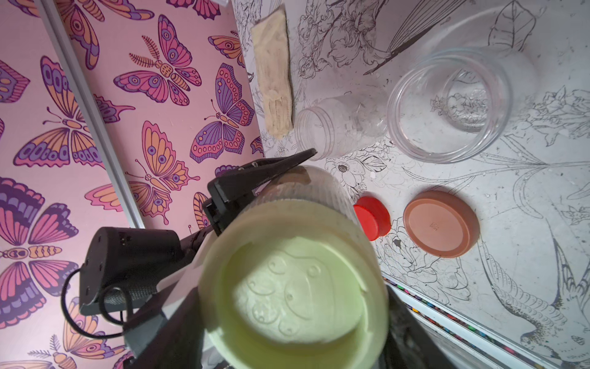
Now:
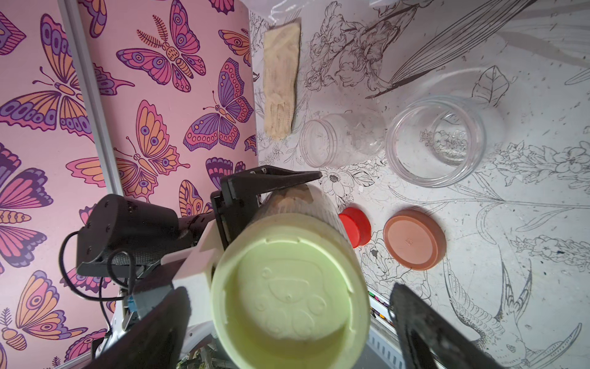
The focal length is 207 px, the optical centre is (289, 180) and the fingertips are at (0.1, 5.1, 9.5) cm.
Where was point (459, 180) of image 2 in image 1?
[484, 148]
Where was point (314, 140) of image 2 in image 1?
[312, 130]
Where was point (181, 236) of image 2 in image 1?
[184, 256]
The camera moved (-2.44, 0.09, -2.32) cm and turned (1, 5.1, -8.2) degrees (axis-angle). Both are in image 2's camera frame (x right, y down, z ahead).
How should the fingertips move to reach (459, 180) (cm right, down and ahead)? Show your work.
Match in image 1: (484, 148)
Lens distortion: small
Without the rotation = (484, 148) rotated by (-1, -5.1, 8.2) degrees = (454, 179)
Parallax in x = 454 - 459 = -5 px, too small to triangulate
Depth by eye: about 18.9 cm
Right of the camera = (x - centre x) * depth / focal length = (459 - 289) * 18.9 / 207 = 15.5 cm
Down from the camera = (y - centre y) * depth / focal length = (180 - 180) * 18.9 / 207 = 0.0 cm
From the fingertips = (right, down, depth) - fingertips = (15.5, 0.0, 18.9) - (0.1, 5.1, 9.5) = (15.4, -5.1, 9.4) cm
Between the fingers? no
